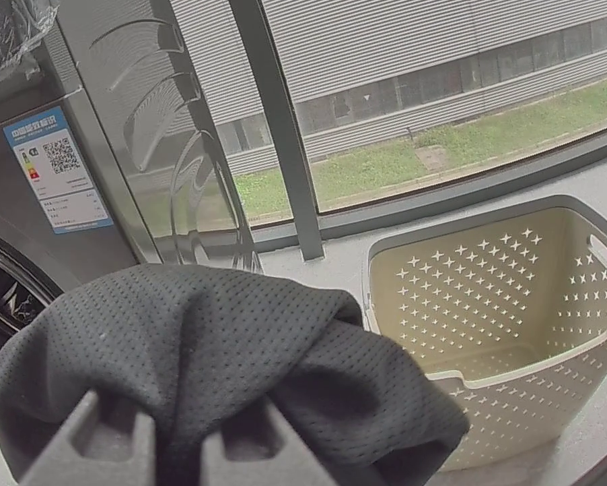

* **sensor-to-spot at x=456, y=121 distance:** 1050 millimeters
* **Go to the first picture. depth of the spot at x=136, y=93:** 302 millimeters
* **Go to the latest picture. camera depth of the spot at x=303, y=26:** 824 millimeters
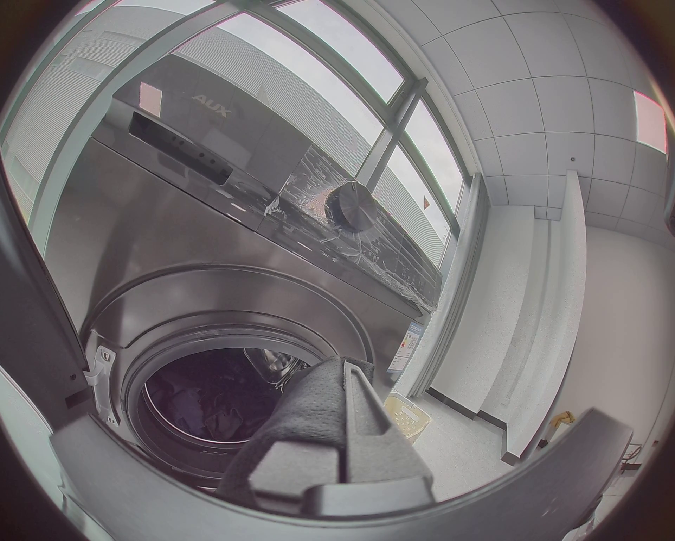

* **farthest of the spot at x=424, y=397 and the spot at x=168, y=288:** the spot at x=424, y=397
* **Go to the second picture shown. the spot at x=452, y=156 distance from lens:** 1838 millimeters
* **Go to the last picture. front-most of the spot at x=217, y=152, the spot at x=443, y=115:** the spot at x=217, y=152
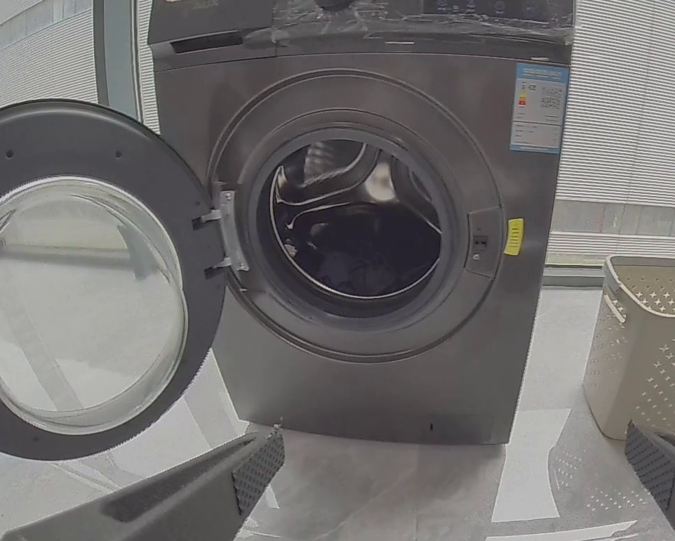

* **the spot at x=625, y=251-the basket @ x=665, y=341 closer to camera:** the basket @ x=665, y=341
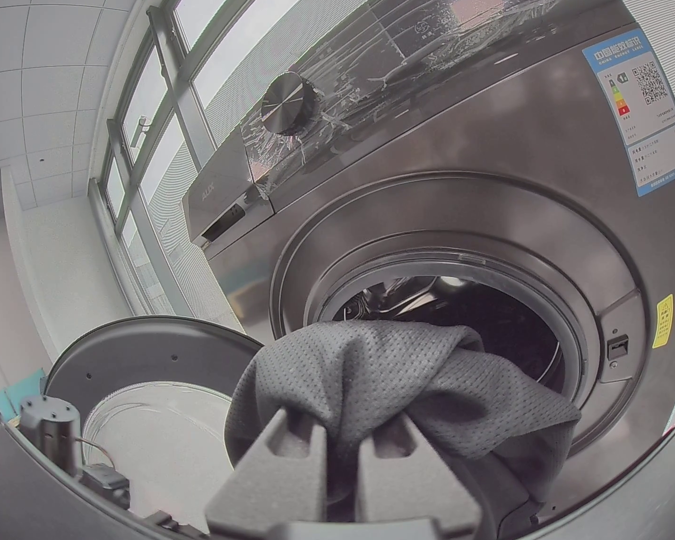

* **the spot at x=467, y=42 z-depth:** 107 millimeters
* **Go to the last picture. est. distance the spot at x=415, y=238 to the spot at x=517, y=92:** 138 millimeters
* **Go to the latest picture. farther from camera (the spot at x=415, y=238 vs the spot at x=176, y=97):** the spot at x=176, y=97
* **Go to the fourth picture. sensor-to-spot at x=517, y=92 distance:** 113 millimeters
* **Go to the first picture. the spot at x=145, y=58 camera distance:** 328 millimeters
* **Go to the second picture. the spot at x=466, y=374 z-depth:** 1689 millimeters
